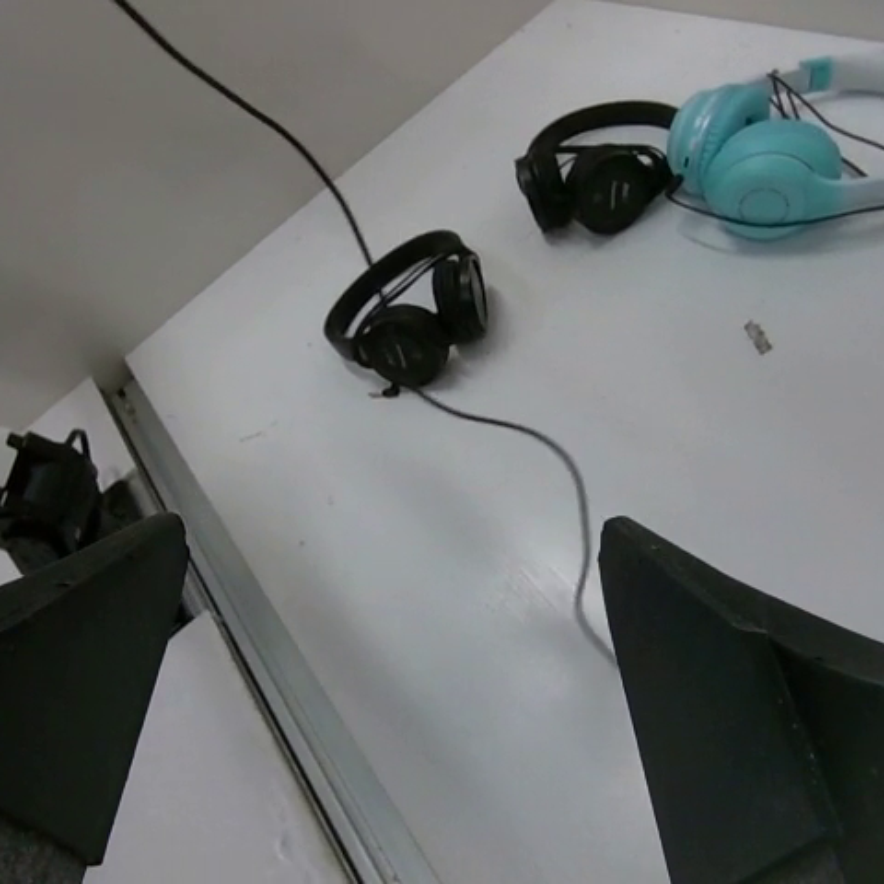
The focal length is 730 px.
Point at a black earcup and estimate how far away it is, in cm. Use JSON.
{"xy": [404, 341], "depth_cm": 57.1}
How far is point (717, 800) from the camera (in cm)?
9.1
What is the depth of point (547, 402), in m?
0.541
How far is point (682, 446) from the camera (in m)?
0.475
